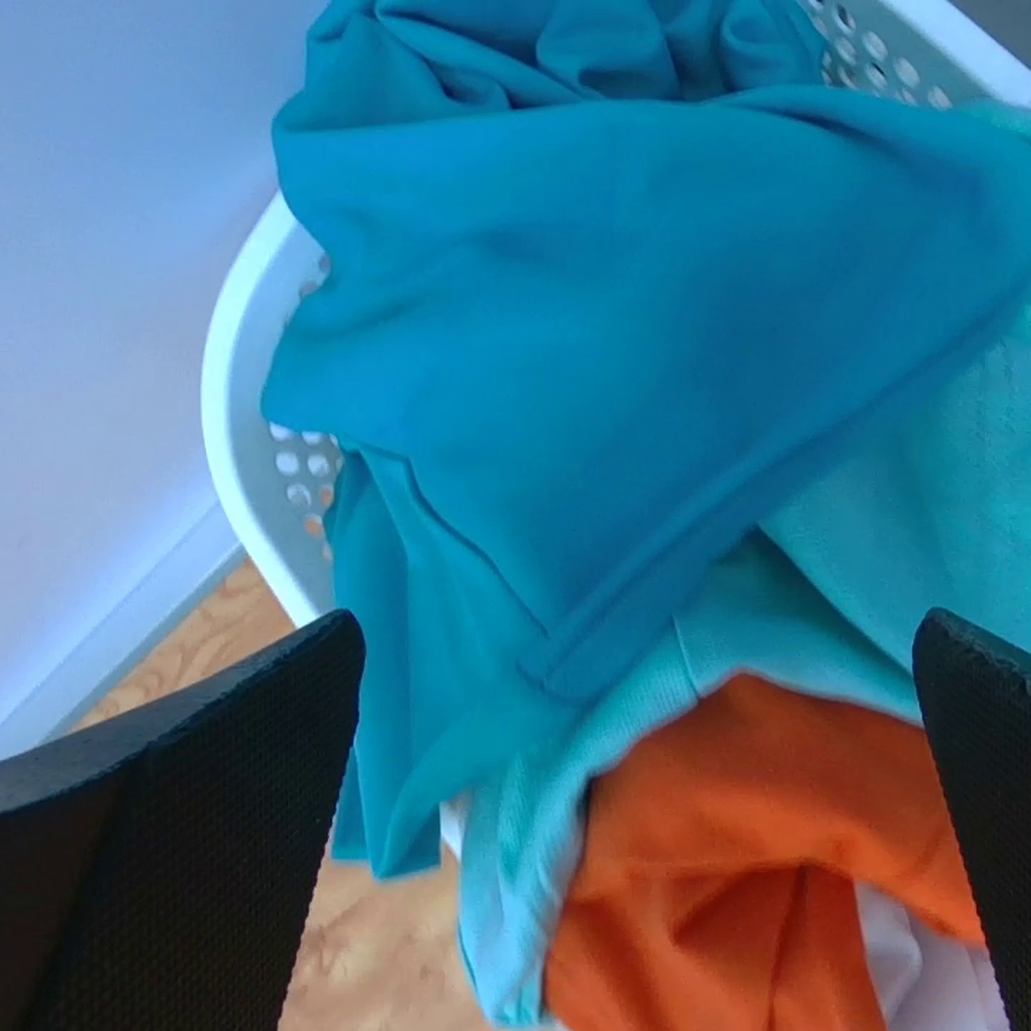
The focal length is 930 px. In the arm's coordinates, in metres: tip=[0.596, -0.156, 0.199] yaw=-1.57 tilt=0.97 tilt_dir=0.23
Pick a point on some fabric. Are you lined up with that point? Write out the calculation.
Fabric: at (579, 362)
Where the gripper would land if lowered straight down: (701, 608)
Error right in the image ≈ -0.030 m
Error up in the image ≈ 0.053 m
Image right, in the arm's axes = (cos(yaw), sin(yaw)) = (cos(-1.57), sin(-1.57)) = (0.001, -1.000)
Image up, in the arm's axes = (-sin(yaw), cos(yaw)) = (1.000, 0.001)
Move = error right × image right + error up × image up = -0.030 × (0.001, -1.000) + 0.053 × (1.000, 0.001) = (0.053, 0.030) m
Goal = tip + move = (0.596, -0.156) + (0.053, 0.030) = (0.649, -0.126) m
Distance to move = √(0.053² + 0.030²) = 0.061 m
Lined up (within 0.02 m)? 0.061 ≥ 0.02, so no
